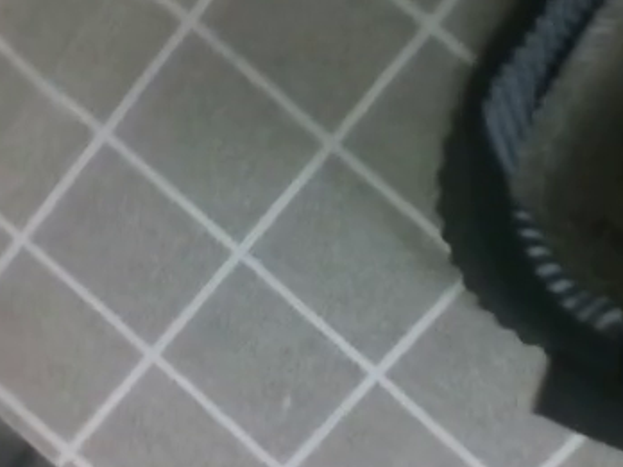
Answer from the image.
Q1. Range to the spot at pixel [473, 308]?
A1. About 274 mm.

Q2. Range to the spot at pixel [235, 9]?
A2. About 277 mm.

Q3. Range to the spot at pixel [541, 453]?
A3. About 276 mm.

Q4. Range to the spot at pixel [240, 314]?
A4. About 290 mm.

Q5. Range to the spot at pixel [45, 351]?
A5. About 306 mm.

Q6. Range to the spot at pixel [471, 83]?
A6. About 261 mm.

